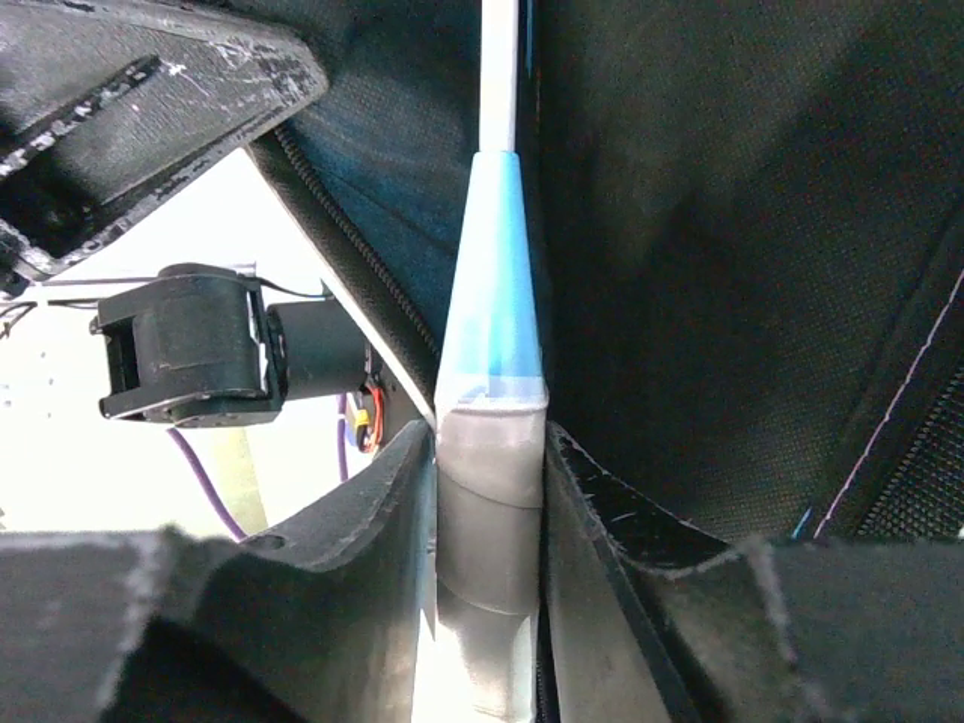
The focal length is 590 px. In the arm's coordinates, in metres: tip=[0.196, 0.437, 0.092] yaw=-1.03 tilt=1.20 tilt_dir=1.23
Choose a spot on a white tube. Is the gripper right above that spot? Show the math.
White tube: at (503, 83)
Where the gripper would land: (666, 408)
Error right in the picture ~ 0.025 m (measured parallel to the ground, though from here the point appears left of the landing spot)
Error up in the picture ~ 0.076 m
Picture right, in the arm's axes = (cos(yaw), sin(yaw)) = (cos(-1.03), sin(-1.03)) = (0.515, -0.857)
Picture up, in the arm's axes = (-sin(yaw), cos(yaw)) = (0.857, 0.515)
Move = error right * picture right + error up * picture up = 0.025 * (0.515, -0.857) + 0.076 * (0.857, 0.515) = (0.078, 0.018) m
New position = tip + move = (0.196, 0.437) + (0.078, 0.018) = (0.274, 0.455) m
Length of the move = sqrt(0.078**2 + 0.018**2) = 0.080 m
Lined up (within 0.02 m)? 0.080 >= 0.02, so no
